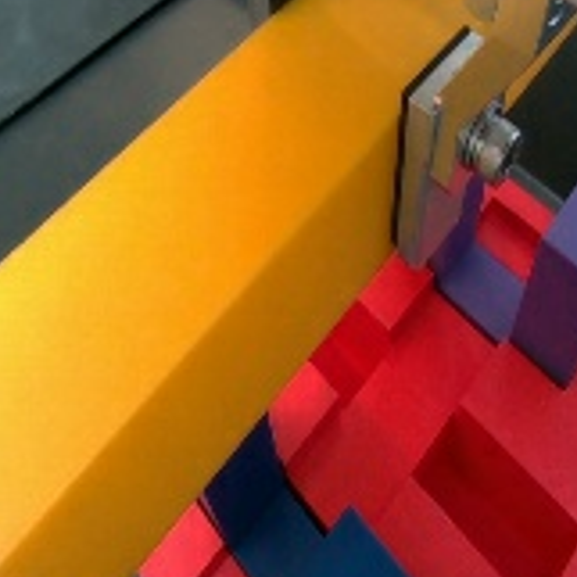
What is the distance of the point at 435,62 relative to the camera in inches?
4.32

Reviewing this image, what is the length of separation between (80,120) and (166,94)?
0.065 meters

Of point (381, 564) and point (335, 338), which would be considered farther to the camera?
point (335, 338)

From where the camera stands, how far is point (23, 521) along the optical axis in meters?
0.082

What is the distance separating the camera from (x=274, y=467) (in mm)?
227

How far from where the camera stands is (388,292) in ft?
0.890

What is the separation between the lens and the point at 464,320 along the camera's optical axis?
0.271 metres

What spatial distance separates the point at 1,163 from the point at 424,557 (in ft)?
1.177

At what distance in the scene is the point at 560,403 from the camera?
0.776ft

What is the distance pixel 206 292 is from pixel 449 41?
6.2cm

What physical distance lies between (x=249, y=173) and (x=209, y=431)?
3.8 cm

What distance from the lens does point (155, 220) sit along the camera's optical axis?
103 millimetres

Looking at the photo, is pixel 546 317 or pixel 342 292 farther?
pixel 546 317

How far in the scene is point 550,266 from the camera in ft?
0.697

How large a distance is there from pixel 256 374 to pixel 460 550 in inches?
5.59

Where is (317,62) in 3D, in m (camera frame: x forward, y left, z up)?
(0.118, -0.006, 0.036)

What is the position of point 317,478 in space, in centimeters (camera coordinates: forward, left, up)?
(24.5, -1.3, -6.3)

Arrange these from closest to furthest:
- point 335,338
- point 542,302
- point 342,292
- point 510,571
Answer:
point 342,292 < point 542,302 < point 510,571 < point 335,338

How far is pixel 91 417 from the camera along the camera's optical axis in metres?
0.087

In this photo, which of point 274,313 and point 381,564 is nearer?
point 274,313

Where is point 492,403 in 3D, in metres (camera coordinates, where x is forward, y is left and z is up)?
(0.240, -0.090, -0.038)

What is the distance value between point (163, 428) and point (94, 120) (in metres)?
0.368

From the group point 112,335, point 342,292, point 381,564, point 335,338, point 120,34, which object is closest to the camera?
point 112,335
